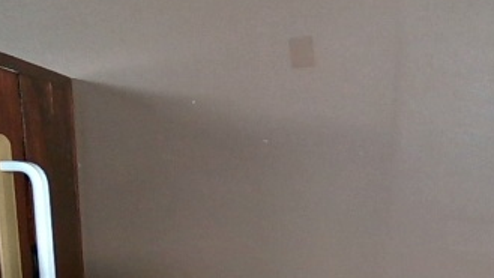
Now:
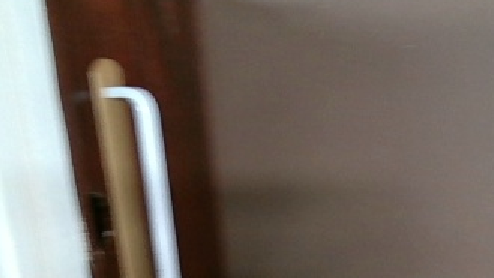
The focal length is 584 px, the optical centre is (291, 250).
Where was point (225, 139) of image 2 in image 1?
[96, 213]
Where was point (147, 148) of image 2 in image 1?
[32, 219]
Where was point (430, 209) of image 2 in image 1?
out of view
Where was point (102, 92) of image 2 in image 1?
out of view
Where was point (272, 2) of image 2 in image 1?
[147, 95]
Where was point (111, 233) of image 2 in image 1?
out of view
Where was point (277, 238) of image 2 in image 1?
out of view
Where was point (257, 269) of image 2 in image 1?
out of view
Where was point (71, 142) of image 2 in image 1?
out of view
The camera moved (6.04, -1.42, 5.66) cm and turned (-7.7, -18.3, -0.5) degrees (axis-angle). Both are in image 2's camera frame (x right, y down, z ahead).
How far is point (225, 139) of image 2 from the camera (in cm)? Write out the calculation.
Same point in image 1: (96, 213)
Lens distortion: small
Without the rotation = (96, 213) rotated by (7.7, 18.3, 0.5) degrees = (289, 136)
Shift in x = 289 − 225 = 64 px
Pixels from centre = 289 − 291 = -2 px
Depth = (focal length × move right − pixels from centre × move ahead) ÷ shift = (584 × 6.04 − (-2) × 5.66) ÷ 64 = (3527.36 − (-11.32)) ÷ 64 = 3538.68 ÷ 64 = 55.3 cm
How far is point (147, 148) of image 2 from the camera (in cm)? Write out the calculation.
Same point in image 1: (32, 219)
Lens distortion: small
Without the rotation = (32, 219) rotated by (7.7, 18.3, 0.5) degrees = (232, 143)
Shift in x = 232 − 147 = 85 px
Pixels from centre = 232 − 291 = -59 px
Depth = (focal length × move right − pixels from centre × move ahead) ÷ shift = (584 × 6.04 − (-59) × 5.66) ÷ 85 = (3527.36 − (-333.94)) ÷ 85 = 3861.3 ÷ 85 = 45.4 cm
